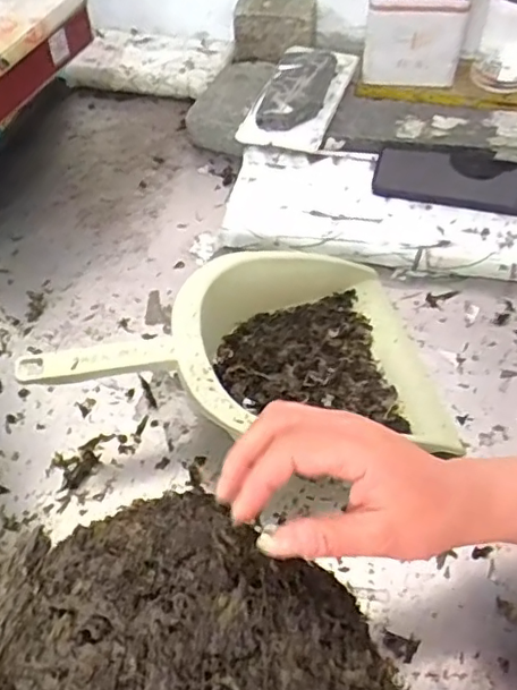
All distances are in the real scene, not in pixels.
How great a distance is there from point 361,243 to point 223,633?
0.484m

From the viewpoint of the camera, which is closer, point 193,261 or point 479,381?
point 479,381

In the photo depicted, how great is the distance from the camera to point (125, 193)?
0.818 metres

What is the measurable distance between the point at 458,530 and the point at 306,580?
8.6 cm

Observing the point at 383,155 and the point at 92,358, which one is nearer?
the point at 92,358

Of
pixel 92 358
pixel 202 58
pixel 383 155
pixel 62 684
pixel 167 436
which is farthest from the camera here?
pixel 202 58

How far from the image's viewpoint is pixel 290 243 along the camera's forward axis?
2.347 feet

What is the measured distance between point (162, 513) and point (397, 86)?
29.49 inches

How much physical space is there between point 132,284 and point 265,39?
17.99 inches

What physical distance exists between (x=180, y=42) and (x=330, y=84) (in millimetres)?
273

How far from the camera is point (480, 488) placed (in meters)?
0.365

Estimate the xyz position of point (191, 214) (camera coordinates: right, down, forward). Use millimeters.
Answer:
(-81, -157, 786)

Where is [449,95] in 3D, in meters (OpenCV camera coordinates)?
(0.257, -0.336, 0.893)

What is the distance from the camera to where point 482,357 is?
637 mm

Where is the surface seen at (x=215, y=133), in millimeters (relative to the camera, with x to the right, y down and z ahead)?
(-55, -273, 843)

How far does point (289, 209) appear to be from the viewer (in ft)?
2.441

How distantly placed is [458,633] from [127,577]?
0.284 meters

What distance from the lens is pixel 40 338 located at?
0.668 m

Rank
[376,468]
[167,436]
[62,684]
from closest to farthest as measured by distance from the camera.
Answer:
[62,684], [376,468], [167,436]

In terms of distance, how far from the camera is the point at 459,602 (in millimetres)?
492

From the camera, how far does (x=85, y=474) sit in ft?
1.850

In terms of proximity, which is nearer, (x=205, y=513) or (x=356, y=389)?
(x=205, y=513)

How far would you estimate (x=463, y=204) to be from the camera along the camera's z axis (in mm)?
737
